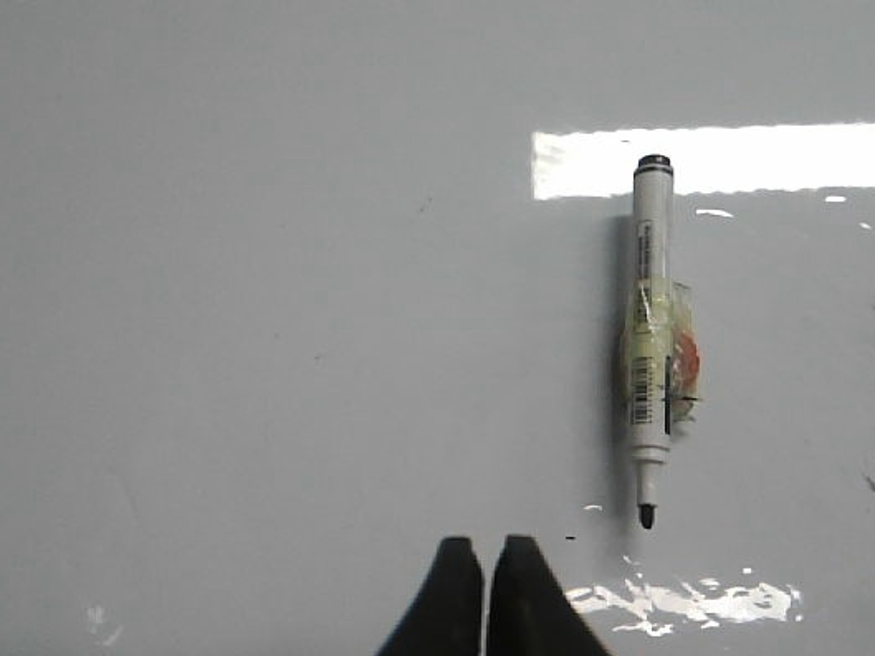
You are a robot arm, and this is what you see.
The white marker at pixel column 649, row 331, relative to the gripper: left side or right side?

The white marker at pixel column 649, row 331? right.

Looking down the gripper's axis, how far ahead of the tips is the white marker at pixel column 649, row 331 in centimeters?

Approx. 16.9 centimetres.

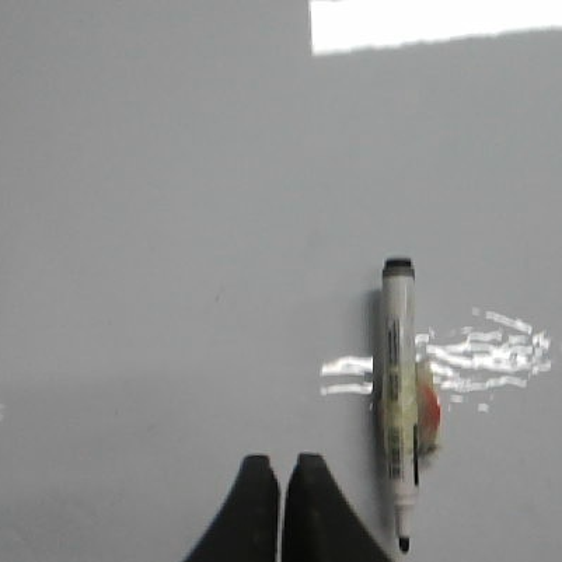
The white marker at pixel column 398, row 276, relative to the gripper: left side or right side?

The white marker at pixel column 398, row 276? right.

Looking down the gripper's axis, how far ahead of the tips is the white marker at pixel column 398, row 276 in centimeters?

Approx. 20.4 centimetres.

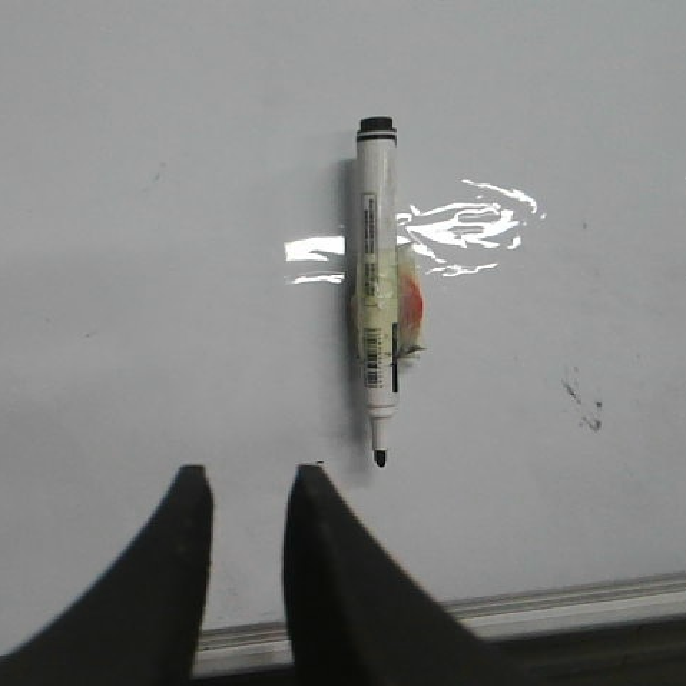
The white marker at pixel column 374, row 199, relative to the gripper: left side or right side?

The white marker at pixel column 374, row 199? right.

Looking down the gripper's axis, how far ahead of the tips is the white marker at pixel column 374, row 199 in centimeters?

Approx. 17.0 centimetres.

